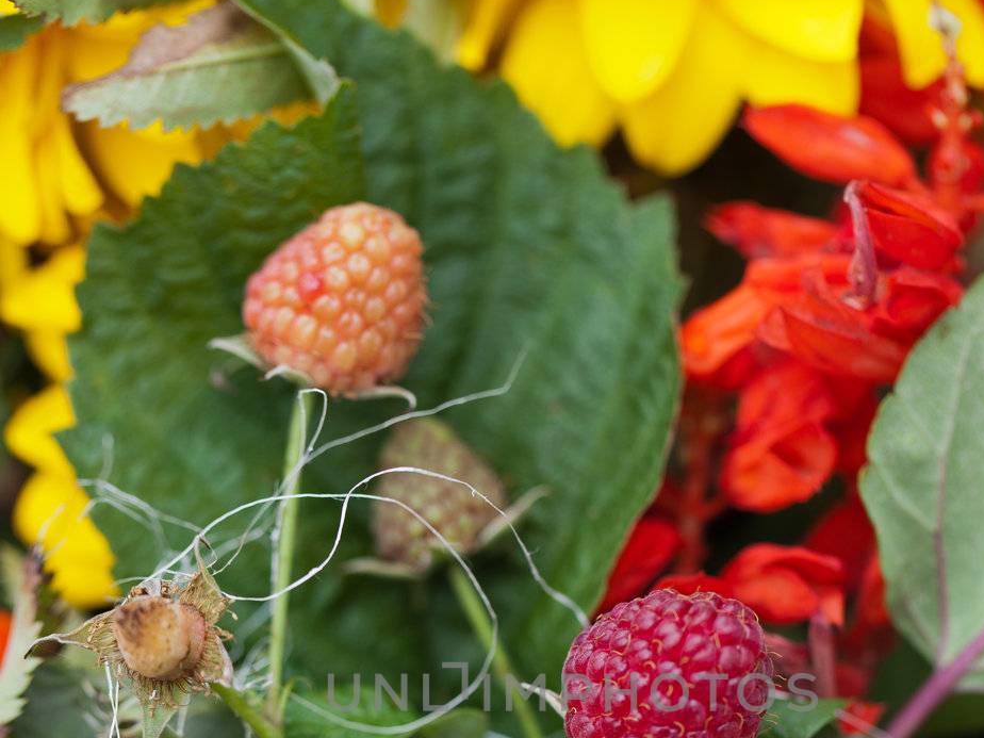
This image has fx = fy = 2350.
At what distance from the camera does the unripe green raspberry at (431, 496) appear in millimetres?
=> 239 mm
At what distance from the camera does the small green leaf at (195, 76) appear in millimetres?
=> 236 mm
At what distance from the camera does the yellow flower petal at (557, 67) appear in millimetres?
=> 255 mm
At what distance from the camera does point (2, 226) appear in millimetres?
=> 243 mm
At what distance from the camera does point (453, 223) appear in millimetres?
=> 251 mm
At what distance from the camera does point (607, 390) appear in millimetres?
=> 248 mm
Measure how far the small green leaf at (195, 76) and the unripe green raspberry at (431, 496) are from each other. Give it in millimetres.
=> 48 mm
